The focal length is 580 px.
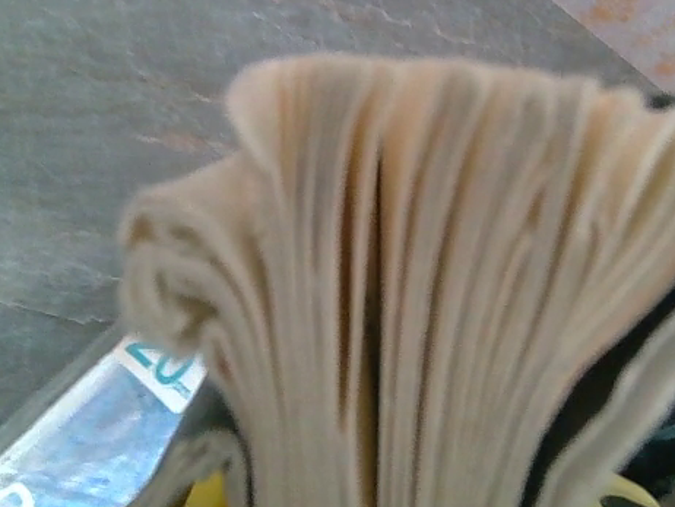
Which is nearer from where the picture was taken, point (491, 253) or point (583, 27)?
point (491, 253)

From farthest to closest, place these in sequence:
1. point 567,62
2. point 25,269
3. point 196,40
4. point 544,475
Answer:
point 567,62, point 196,40, point 25,269, point 544,475

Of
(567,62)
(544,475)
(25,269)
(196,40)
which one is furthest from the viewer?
(567,62)

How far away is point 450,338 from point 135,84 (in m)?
0.299

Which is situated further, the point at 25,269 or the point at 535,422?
the point at 25,269

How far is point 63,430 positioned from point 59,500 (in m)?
0.030

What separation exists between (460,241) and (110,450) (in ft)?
0.879

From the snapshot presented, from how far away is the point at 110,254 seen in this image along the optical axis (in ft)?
0.997

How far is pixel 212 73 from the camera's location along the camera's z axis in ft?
1.151

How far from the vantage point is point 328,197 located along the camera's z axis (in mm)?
78

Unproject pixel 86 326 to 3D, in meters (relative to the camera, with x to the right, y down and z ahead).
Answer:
(-0.123, 0.036, 0.294)

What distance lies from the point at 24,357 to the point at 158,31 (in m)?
0.191

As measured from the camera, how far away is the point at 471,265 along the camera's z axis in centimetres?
7.4

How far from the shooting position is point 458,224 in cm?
7.5

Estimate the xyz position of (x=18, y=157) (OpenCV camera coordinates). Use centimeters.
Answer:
(-15.5, -4.7, 28.6)

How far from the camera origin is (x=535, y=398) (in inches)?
2.85

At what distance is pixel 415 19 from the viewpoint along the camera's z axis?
46.2cm

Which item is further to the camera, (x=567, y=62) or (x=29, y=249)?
(x=567, y=62)

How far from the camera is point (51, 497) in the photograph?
0.275m

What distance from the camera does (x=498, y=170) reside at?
7.5 centimetres

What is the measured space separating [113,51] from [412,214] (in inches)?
11.69

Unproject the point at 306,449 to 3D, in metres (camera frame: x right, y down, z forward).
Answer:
(-0.004, 0.025, 0.074)

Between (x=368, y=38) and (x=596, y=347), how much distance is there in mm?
397
